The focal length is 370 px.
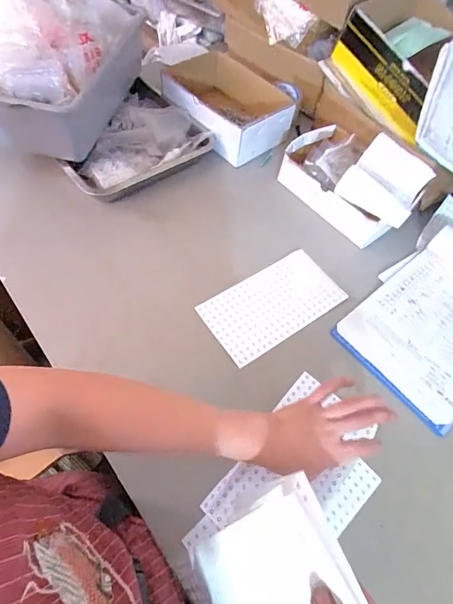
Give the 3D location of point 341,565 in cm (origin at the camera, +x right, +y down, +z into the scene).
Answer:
(10.4, 23.9, 33.4)

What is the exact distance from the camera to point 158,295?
815mm

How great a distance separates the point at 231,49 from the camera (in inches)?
36.94

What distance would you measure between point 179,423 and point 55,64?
1.833 feet

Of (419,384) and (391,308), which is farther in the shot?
(391,308)

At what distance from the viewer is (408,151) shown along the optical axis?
0.657 meters

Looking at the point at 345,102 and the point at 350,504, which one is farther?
the point at 345,102

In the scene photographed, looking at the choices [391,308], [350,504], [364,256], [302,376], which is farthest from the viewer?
[364,256]

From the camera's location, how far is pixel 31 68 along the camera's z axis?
558mm

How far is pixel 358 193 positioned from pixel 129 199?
429mm

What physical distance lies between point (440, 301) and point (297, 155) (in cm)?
38.9

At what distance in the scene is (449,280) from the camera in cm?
65.8

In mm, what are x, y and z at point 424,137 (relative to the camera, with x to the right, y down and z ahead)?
(308, -256, 574)

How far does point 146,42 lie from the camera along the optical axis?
110.5cm

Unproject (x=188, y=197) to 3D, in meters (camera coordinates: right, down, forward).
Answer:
(-0.080, -0.218, 0.771)

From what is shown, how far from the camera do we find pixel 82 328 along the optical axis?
2.733ft

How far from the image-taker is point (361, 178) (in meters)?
0.630

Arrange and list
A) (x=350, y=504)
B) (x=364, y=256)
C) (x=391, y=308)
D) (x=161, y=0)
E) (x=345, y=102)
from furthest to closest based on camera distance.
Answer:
(x=161, y=0)
(x=345, y=102)
(x=364, y=256)
(x=391, y=308)
(x=350, y=504)

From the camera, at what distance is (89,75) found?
64.5 cm

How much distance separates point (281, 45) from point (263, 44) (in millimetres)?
53

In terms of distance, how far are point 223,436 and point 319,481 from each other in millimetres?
169

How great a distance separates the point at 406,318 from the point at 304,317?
17.3 centimetres

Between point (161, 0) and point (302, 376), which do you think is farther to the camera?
point (161, 0)
